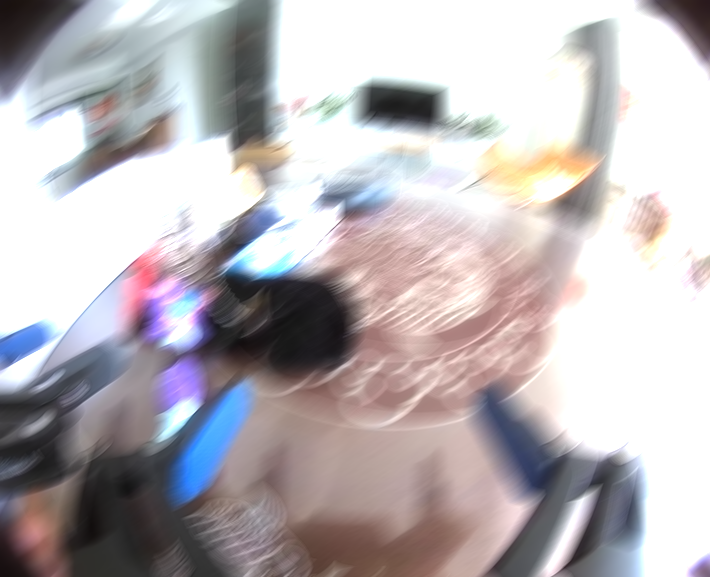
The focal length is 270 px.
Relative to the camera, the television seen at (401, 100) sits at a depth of 221 cm.
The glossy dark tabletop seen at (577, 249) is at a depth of 35 cm.
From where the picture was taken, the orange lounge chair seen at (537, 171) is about 136 cm away.
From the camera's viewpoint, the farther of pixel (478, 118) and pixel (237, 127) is pixel (237, 127).
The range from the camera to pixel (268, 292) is 16 cm.
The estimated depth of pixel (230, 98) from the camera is 243 cm.
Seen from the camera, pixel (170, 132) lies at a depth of 273 cm.
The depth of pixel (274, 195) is 32 cm.
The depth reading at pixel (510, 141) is 213 cm.
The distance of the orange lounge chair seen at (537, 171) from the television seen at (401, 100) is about 166 cm.
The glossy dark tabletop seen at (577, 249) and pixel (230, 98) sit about 384 cm from each other.
